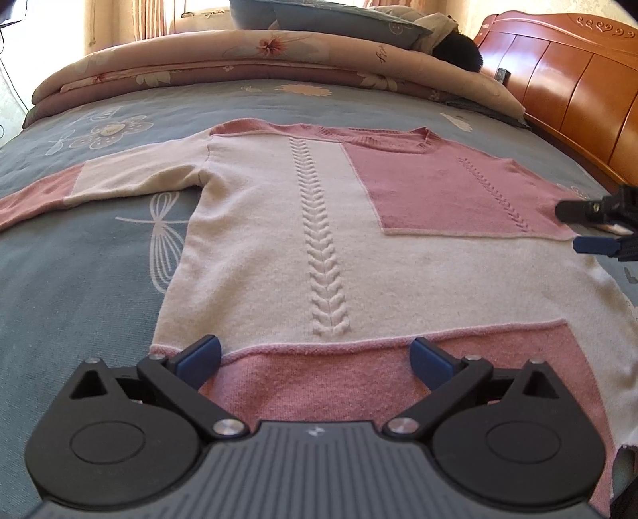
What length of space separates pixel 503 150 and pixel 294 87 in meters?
0.54

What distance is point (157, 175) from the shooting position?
0.817 ft

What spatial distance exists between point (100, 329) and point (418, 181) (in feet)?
1.07

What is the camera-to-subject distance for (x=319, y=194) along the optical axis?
26.6 cm

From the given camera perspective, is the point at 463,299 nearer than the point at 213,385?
No

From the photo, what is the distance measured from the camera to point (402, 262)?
0.21 meters

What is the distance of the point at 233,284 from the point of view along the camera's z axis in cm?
17.7

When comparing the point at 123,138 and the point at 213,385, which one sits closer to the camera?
the point at 213,385

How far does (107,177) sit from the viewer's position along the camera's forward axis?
26.2cm

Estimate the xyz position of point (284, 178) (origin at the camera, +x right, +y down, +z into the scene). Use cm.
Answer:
(-3.2, -9.0, 28.5)

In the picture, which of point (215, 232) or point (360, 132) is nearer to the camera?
point (215, 232)

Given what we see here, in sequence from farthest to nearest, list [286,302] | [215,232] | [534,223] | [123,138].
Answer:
[123,138]
[534,223]
[215,232]
[286,302]

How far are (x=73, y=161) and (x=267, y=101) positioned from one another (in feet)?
1.28

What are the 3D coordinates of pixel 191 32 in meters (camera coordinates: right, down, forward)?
(-0.400, -0.762, 0.668)

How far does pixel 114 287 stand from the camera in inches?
6.68

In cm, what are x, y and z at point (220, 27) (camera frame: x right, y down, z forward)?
(-75.9, -192.4, 169.4)

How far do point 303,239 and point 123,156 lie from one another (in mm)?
277

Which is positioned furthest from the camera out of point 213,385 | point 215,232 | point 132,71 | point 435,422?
point 132,71

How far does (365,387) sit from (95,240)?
0.23 meters

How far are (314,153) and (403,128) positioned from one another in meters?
0.24

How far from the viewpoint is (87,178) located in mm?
260

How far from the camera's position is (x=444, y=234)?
0.774 feet

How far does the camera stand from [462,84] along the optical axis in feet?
2.51
